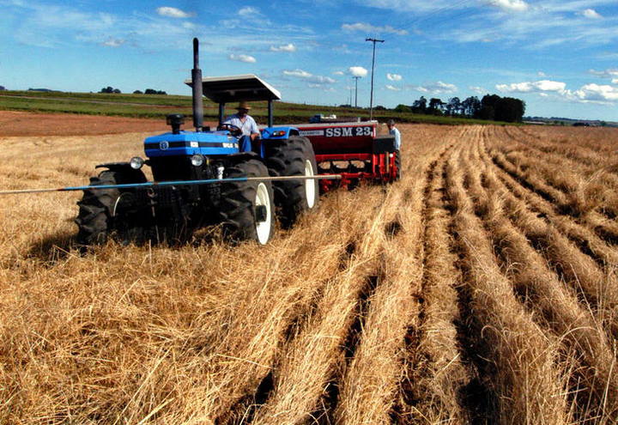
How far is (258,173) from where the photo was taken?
4672 millimetres

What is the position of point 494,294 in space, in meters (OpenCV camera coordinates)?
(1.41, 0.62, 3.45)

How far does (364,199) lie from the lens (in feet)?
24.1

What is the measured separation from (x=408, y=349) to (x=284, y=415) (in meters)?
1.06

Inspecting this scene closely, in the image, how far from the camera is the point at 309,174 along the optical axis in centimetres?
675

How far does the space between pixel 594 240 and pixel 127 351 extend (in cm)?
489

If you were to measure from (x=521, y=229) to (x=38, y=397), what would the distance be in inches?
209

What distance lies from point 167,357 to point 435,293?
85.6 inches

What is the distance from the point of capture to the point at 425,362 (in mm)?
2752

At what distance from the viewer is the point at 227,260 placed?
3.91 m

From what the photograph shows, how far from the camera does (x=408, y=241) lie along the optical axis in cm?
514

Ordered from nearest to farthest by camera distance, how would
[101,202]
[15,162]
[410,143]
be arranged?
[101,202]
[15,162]
[410,143]

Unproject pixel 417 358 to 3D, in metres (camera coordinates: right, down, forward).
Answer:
(0.67, 0.90, 2.80)

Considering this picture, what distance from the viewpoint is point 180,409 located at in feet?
7.00

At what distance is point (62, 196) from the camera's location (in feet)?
26.9

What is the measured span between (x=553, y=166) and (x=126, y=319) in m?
10.2

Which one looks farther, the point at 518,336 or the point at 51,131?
the point at 51,131

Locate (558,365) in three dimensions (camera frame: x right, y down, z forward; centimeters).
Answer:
(138, 85, 254)

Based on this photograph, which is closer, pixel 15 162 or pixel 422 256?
pixel 422 256

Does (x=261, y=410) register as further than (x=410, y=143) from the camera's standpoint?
No

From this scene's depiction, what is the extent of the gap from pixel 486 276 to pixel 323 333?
1.73 metres

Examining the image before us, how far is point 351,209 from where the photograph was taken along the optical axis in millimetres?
6441

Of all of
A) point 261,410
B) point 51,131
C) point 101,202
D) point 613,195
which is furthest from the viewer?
point 51,131
